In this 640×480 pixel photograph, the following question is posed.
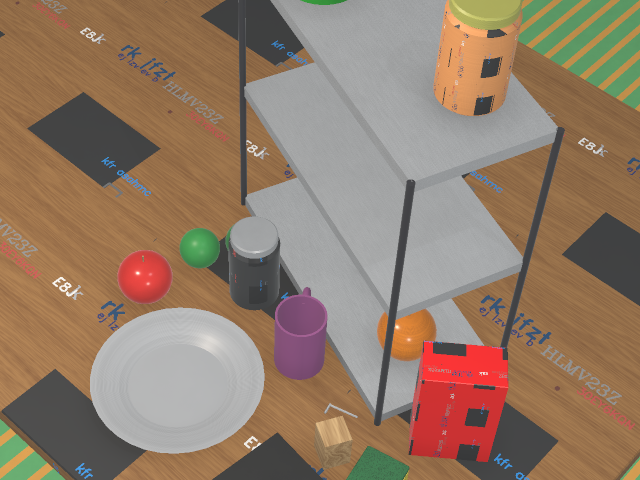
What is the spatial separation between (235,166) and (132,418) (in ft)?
1.528

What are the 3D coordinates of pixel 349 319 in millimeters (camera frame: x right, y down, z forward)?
(40, 108, 1716)

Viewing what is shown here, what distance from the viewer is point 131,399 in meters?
1.636

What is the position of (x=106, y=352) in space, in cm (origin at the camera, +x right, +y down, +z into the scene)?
(-28.1, 14.8, 166.4)

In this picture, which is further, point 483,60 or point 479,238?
point 479,238

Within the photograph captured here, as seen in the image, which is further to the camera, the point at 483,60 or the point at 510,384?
the point at 510,384

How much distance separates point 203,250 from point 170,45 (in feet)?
1.581

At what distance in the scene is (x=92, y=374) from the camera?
163.9cm

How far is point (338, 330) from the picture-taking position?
67.06 inches

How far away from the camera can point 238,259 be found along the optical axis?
1658 mm

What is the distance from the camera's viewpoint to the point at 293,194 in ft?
6.094

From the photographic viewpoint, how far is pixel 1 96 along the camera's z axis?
1.988 metres

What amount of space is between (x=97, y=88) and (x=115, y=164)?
170mm

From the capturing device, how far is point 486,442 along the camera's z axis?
1566mm

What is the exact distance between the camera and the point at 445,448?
1584 mm

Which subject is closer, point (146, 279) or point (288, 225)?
point (146, 279)

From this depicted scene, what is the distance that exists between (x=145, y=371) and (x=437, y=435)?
0.395 m
